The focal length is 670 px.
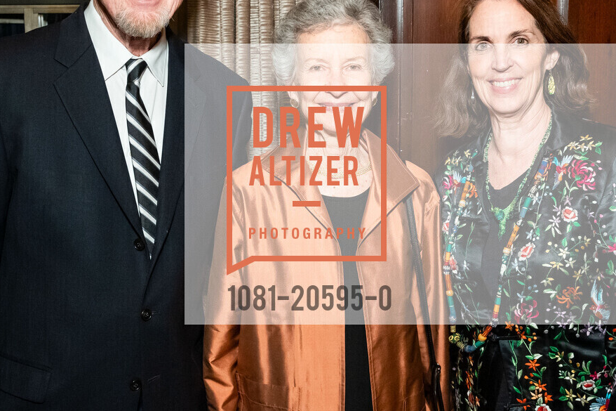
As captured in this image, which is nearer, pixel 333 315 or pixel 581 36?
pixel 333 315

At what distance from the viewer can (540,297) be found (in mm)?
1361

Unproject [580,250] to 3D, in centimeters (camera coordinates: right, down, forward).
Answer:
(55, 9, 136)

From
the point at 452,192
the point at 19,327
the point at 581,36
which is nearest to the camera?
the point at 19,327

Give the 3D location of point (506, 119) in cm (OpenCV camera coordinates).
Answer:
(43, -19, 144)

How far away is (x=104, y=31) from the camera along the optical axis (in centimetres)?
133

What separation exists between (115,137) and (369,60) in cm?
53

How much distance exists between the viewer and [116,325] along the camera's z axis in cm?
130

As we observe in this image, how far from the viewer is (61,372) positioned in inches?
50.9

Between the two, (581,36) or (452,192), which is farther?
(581,36)

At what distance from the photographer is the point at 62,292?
4.19ft

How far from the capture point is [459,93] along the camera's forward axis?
1.61 meters

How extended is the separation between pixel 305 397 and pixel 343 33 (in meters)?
0.73

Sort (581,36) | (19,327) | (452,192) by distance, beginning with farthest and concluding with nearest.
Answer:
(581,36), (452,192), (19,327)

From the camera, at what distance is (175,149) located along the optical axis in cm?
133

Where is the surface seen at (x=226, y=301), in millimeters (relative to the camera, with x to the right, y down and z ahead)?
(-164, 190, 1356)

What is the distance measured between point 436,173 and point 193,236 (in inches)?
23.1

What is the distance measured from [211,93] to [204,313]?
1.54 feet

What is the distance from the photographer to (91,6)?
4.43 feet

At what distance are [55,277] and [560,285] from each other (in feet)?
3.23

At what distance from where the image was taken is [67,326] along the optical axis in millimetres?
1284

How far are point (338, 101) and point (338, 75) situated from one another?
0.18ft
